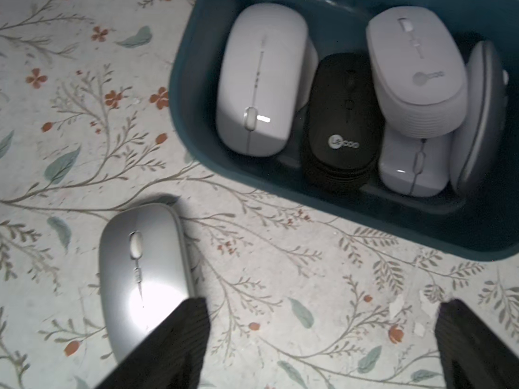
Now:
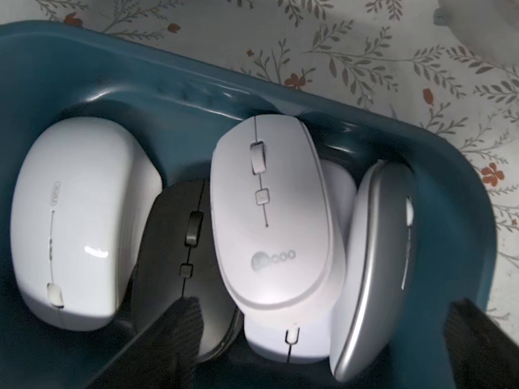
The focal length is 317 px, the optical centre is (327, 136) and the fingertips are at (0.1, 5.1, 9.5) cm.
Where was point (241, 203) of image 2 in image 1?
[399, 47]
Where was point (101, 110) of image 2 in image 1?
[281, 3]
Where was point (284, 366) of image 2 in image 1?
[406, 199]
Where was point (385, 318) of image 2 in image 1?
[492, 146]
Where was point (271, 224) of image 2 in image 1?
[425, 56]
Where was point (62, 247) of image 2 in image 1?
[265, 79]
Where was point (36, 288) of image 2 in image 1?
[238, 111]
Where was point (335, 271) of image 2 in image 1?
[467, 93]
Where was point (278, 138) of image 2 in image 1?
[416, 16]
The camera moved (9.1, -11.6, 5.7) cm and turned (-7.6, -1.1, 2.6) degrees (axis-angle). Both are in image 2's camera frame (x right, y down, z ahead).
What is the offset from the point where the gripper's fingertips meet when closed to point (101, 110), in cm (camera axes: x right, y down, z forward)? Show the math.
In image 1: (281, 3)
Lens distortion: small
Without the rotation = (281, 3) rotated by (7.6, 1.1, -2.6) degrees = (277, -47)
Disparity in x = 277 − 101 = 176 px
Pixels from centre = 277 − 327 = -50 px
Depth = (focal length × move right − pixels from centre × move ahead) / disparity = (317 × 9.1 − (-50) × 5.7) / 176 = (2884.7 − (-285)) / 176 = 3169.7 / 176 = 18.0 cm
Right of the camera = (x − centre x) × depth / focal length = (101 − 327) × 18.0 / 317 = -12.8 cm
Down from the camera = (y − centre y) × depth / focal length = (110 − 136) × 18.0 / 317 = -1.5 cm
From the fingertips = (right, down, depth) − fingertips = (-12.8, -1.5, 18.0) − (0.1, 5.1, 9.5) = (-12.9, -6.6, 8.5) cm
Between the fingers? no
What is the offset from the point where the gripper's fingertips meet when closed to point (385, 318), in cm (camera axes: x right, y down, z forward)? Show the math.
In image 1: (492, 146)
Lens distortion: small
Without the rotation = (492, 146) rotated by (7.6, 1.1, -2.6) degrees = (500, 96)
Disparity in y = 96 − 318 = -222 px
Pixels from centre = 96 − 136 = -40 px
Depth = (focal length × move down − pixels from centre × move ahead) / disparity = (317 × (-11.6) − (-40) × 5.7) / (-222) = (-3677.2 − (-228)) / (-222) = -3449.2 / (-222) = 15.5 cm
Right of the camera ≈ 2.8 cm
Down from the camera ≈ 8.3 cm
From the fingertips = (right, down, depth) − fingertips = (2.8, 8.3, 15.5) − (0.1, 5.1, 9.5) = (2.7, 3.2, 6.0) cm
Between the fingers? no
